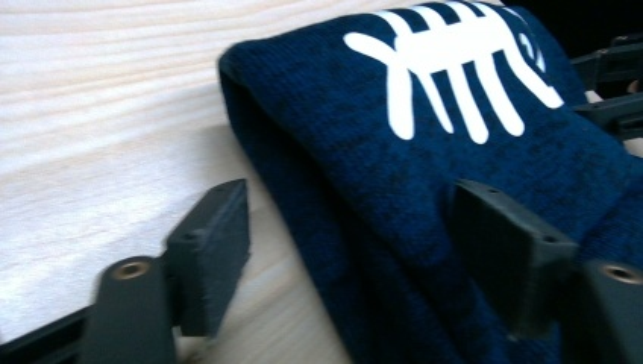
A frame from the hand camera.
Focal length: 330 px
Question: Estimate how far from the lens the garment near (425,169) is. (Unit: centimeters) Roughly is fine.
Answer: Looks like 9 cm.

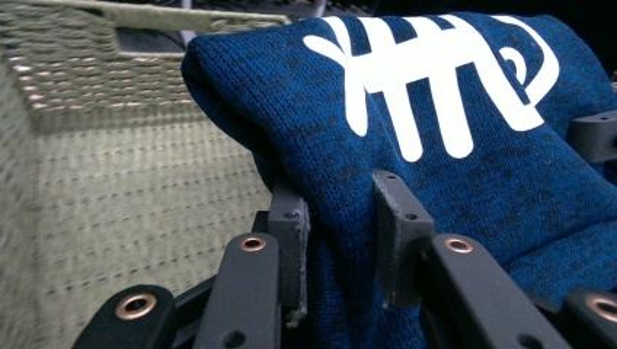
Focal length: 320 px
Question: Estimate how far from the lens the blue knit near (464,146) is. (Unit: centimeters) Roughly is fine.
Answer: Looks like 13 cm.

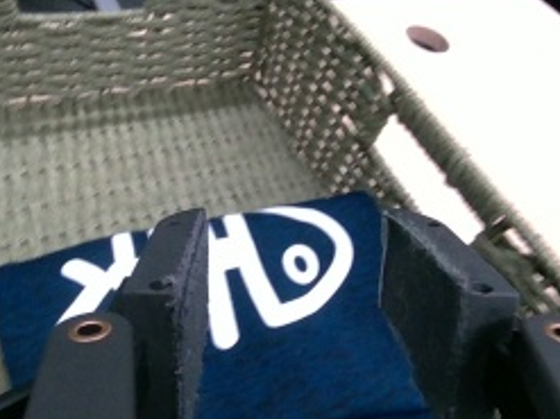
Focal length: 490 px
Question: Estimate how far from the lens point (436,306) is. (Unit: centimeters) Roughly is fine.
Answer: Looks like 8 cm.

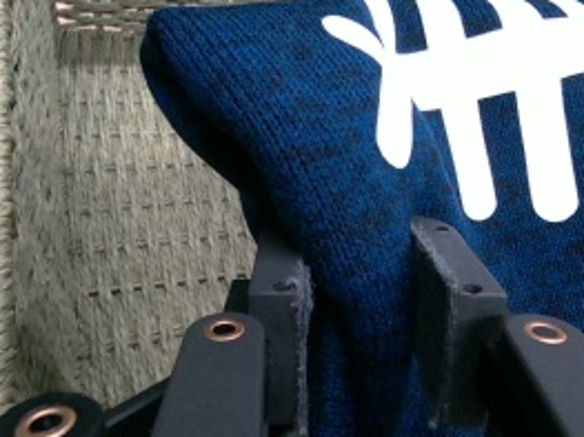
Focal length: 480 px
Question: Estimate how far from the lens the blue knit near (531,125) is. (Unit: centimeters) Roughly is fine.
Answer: Looks like 13 cm.

